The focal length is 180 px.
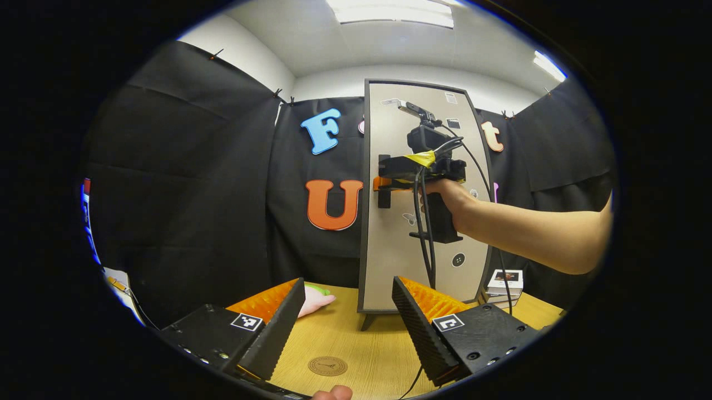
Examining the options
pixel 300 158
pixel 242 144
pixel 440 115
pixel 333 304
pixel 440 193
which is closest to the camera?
pixel 440 193

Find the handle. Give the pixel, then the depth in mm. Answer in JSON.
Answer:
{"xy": [382, 201], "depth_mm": 442}

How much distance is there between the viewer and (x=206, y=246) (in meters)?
0.606

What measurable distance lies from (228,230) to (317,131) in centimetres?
83.1

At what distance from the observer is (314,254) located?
2.937 feet

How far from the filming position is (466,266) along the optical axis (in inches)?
15.83

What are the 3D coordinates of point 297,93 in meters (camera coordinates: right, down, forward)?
(-0.611, -1.330, 1.507)

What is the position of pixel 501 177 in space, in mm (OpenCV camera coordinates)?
(939, -177, 839)

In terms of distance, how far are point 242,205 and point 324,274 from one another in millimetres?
607

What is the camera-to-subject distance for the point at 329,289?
0.779m

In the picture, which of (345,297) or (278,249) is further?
(278,249)

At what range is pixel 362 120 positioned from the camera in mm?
1011

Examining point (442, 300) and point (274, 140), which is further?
point (274, 140)

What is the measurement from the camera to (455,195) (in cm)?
23.1

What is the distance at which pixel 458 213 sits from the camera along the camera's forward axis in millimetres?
224

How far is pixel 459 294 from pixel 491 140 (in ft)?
3.621

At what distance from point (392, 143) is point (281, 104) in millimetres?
1112

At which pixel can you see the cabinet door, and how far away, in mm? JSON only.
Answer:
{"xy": [389, 250], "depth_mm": 430}

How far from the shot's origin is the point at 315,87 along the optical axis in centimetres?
147.6
